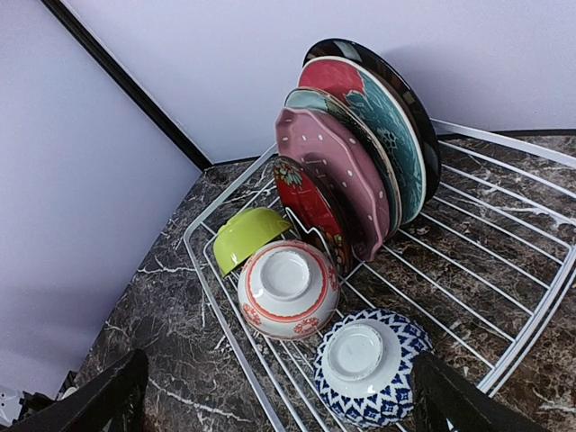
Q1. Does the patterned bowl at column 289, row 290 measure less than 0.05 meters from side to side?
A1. No.

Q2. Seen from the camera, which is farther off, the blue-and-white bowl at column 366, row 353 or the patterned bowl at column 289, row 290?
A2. Depth comparison of the blue-and-white bowl at column 366, row 353 and the patterned bowl at column 289, row 290: the farther is the patterned bowl.

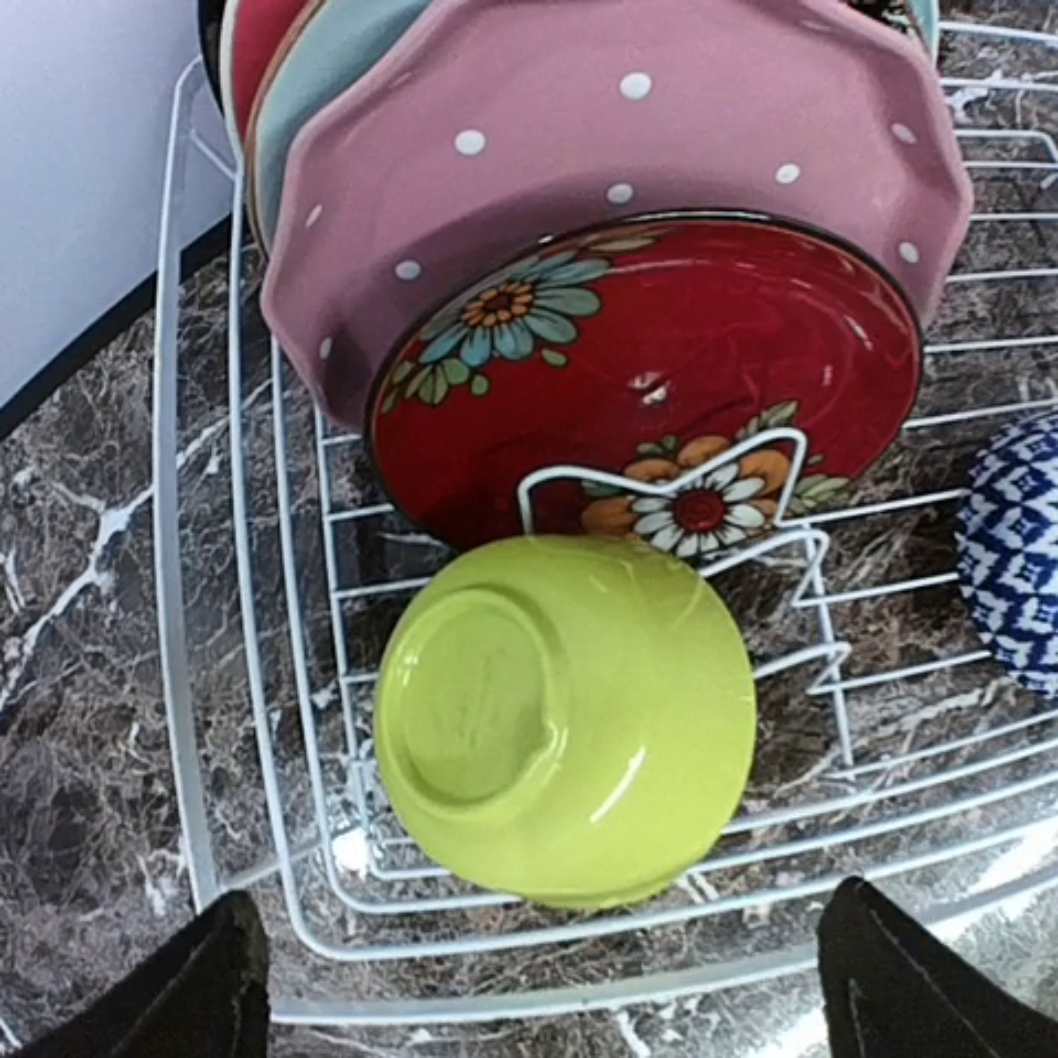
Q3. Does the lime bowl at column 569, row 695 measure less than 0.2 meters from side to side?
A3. Yes.

